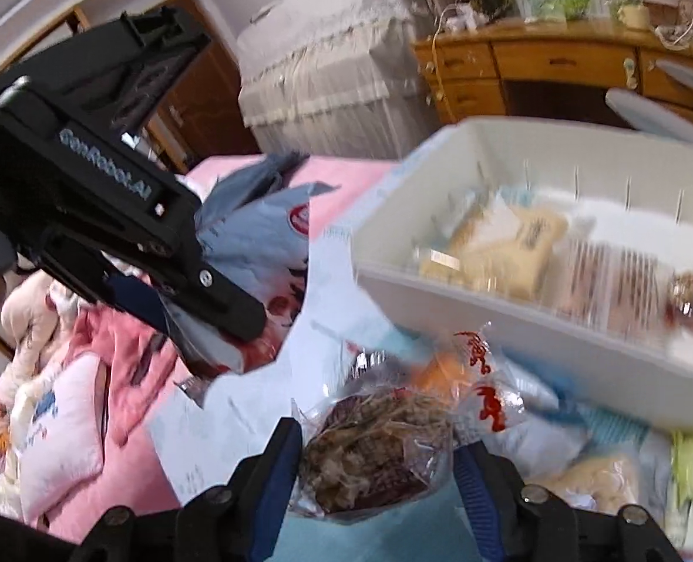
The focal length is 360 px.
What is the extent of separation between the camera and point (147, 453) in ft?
1.80

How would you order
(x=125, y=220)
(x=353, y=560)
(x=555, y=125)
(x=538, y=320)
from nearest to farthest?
(x=125, y=220), (x=538, y=320), (x=353, y=560), (x=555, y=125)

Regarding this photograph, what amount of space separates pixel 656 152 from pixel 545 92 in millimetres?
1298

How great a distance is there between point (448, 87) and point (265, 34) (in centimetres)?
132.4

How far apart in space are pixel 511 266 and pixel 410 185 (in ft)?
0.39

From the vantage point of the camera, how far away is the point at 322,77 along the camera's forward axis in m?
1.53

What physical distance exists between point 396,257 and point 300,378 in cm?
14.1

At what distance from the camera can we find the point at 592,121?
1.17m

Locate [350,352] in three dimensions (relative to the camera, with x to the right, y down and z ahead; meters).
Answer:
(0.003, 0.064, 0.317)

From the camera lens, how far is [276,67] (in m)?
1.83

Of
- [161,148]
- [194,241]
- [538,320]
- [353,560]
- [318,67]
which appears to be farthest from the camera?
[161,148]

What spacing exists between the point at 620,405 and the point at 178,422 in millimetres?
420

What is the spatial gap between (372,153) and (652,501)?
67.82 inches

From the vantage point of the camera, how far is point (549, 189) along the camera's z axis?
34.7cm

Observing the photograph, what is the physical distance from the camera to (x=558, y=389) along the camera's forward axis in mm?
201

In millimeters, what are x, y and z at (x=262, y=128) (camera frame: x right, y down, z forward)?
(-584, -1066, 2284)

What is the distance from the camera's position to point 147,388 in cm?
66.6

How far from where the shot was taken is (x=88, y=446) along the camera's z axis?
0.59 meters

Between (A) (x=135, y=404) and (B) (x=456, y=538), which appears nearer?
(B) (x=456, y=538)

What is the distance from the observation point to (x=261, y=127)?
229.0cm

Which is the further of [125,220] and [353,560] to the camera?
[353,560]

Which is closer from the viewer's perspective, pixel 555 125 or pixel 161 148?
pixel 555 125

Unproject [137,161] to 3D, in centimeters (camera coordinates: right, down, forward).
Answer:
(-5.7, -3.4, 8.2)
